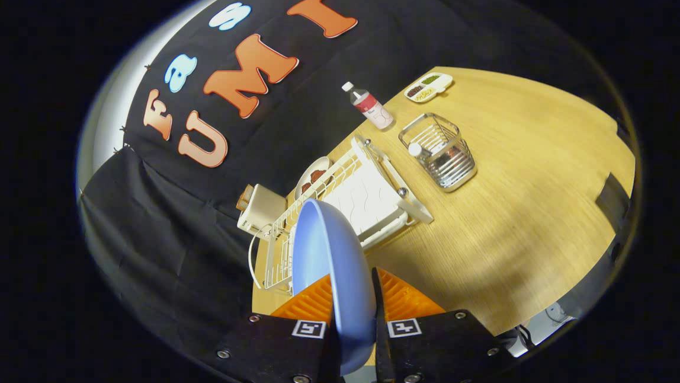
what is distance of the tabletop at (522, 207) to the camera
Tell me briefly.
=> The camera is 17.3 centimetres from the tabletop at (522, 207).
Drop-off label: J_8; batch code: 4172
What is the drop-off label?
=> The drop-off label is J_8.
farther from camera: the white dish rack at (350, 201) or the cream box-like appliance at (261, 207)? Tell me briefly.
=> It's the cream box-like appliance.
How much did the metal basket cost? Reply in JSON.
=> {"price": null, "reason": "The photo can't show what it cost."}
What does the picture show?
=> A gripper holds a blue dish over a wooden table with a white dish rack, a metal basket and a bottle, in front of a black curtain with colourful letters.
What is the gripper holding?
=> A blue bowl or plate
